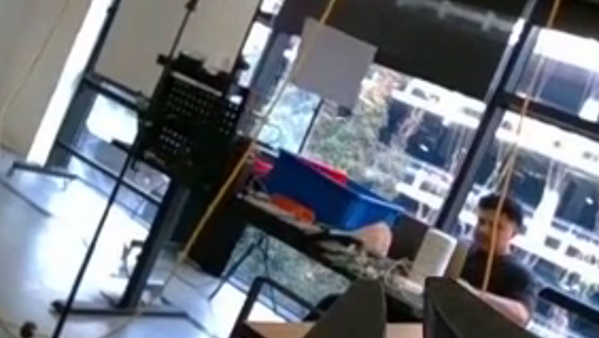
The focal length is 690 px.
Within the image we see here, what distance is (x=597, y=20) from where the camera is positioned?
3.40m

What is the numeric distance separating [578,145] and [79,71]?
339.9 centimetres

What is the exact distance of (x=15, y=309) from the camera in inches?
108.72

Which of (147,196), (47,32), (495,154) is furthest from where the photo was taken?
(47,32)

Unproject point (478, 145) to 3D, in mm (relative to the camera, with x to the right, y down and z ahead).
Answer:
(960, -124, 3626)

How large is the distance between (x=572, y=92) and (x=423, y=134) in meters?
0.81

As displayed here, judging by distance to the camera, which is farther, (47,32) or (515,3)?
(47,32)

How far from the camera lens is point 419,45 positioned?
385.2cm

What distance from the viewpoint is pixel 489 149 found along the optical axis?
11.837 ft

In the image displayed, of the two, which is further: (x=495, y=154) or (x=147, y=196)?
(x=147, y=196)

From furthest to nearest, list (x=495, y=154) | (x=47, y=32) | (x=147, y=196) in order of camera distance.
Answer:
(x=47, y=32) > (x=147, y=196) > (x=495, y=154)

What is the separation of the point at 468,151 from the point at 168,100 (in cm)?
167.4

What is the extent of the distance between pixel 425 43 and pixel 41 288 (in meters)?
2.35

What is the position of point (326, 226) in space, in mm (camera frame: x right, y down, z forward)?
(106, 221, 2634)

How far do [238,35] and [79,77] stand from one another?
249.9 cm

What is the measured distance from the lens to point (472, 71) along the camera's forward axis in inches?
145.32

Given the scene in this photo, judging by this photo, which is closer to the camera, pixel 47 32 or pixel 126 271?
pixel 126 271

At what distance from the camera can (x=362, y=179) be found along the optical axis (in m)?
3.90

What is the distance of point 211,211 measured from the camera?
8.653 ft

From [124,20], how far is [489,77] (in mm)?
1888

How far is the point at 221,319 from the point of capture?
371.1 cm

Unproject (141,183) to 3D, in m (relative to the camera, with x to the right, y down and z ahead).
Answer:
(-0.940, 0.091, 4.171)

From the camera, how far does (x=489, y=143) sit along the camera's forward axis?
11.849 ft
